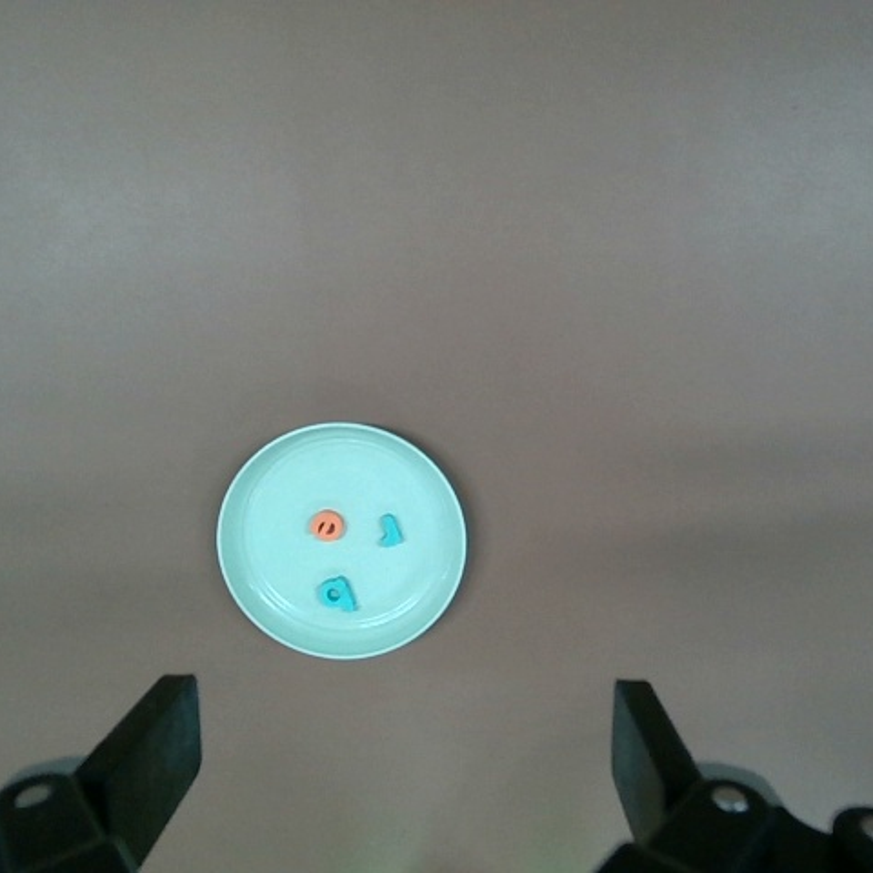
Query: The green plate at [359, 592], left or right of the fingertips, and how much? Give it in mm.
Result: 69 mm to the left
Query: Guess how far the green plate at [359, 592] is from the lens. Give it in mm.
Result: ~591 mm
